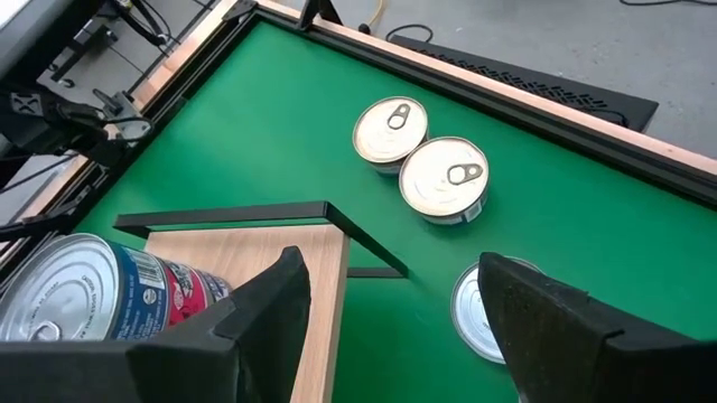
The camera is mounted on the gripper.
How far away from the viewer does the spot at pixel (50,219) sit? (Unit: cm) 60.9 cm
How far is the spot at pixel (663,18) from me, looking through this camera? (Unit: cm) 127.5 cm
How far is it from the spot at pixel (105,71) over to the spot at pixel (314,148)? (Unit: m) 3.070 m
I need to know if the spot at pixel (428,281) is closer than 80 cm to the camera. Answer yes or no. yes
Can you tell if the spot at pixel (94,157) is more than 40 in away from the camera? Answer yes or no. no
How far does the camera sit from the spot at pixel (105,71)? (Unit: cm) 272.8 cm
